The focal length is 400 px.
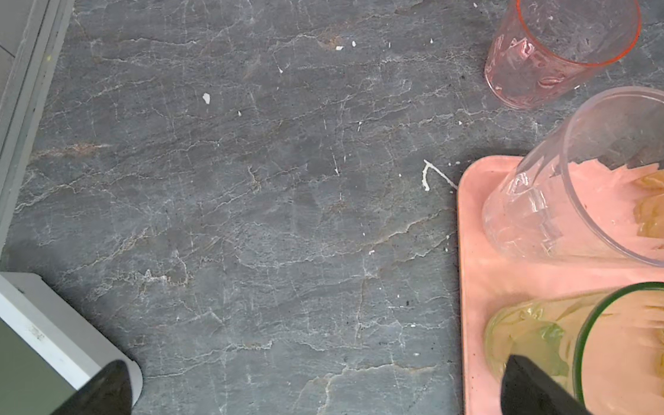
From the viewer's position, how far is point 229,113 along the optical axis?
1.139 feet

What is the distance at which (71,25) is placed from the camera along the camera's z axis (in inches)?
14.25

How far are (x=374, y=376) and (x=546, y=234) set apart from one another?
15.6 cm

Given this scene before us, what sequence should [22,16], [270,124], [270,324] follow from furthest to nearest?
[22,16]
[270,124]
[270,324]

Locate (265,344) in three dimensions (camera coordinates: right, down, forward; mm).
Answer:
(-51, 95, 313)

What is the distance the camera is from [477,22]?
0.37 meters

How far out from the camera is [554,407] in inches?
3.30

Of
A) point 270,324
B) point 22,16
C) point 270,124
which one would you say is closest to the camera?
point 270,324

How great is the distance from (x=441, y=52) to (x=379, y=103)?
0.08m

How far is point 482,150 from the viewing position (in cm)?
34.4

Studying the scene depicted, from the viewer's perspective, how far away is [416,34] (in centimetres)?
36.4

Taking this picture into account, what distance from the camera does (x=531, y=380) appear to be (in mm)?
92

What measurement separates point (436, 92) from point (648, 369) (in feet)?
0.75

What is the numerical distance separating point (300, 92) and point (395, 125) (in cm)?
8.9

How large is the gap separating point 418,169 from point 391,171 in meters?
0.02

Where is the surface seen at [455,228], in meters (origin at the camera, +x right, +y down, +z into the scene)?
(0.100, 0.014, 0.331)

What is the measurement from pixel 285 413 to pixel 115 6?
0.38 metres

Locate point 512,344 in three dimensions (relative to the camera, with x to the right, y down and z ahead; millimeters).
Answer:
(110, 76, 258)

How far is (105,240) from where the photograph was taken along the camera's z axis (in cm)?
32.6

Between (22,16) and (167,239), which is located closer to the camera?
(167,239)

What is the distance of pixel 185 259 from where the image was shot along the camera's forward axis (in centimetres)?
32.4

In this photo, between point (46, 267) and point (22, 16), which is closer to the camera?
point (46, 267)

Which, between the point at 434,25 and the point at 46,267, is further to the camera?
the point at 434,25
